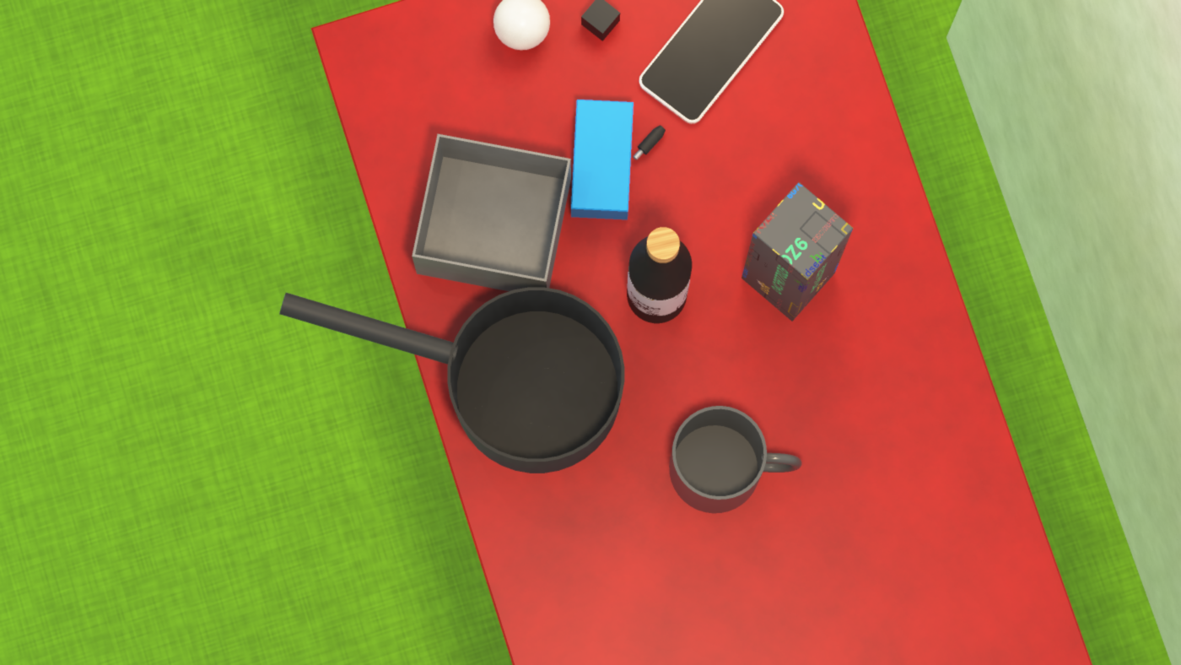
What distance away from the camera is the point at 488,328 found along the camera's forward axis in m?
2.904

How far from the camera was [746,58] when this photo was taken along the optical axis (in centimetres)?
295.3

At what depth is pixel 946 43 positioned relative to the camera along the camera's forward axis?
3.888 m

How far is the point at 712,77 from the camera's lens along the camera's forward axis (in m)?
2.949

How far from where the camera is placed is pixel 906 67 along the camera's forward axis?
3882 millimetres

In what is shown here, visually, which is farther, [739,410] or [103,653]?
[103,653]

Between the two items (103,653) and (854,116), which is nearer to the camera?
(854,116)

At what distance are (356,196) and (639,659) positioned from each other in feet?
3.842

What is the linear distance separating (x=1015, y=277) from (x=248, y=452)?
3.355 ft

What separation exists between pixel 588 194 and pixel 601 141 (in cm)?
5.6

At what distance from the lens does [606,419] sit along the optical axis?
2.887 meters

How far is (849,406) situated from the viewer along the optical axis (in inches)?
113.96

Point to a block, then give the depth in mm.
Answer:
(601,159), 2902 mm

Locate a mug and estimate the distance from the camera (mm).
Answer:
(721, 459), 2880 mm

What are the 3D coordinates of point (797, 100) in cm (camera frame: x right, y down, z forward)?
(20.9, -23.4, 295.3)

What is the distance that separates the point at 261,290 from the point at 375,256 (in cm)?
15.6

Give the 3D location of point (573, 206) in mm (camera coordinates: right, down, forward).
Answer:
(-17, -124, 2893)

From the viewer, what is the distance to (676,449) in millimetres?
2876
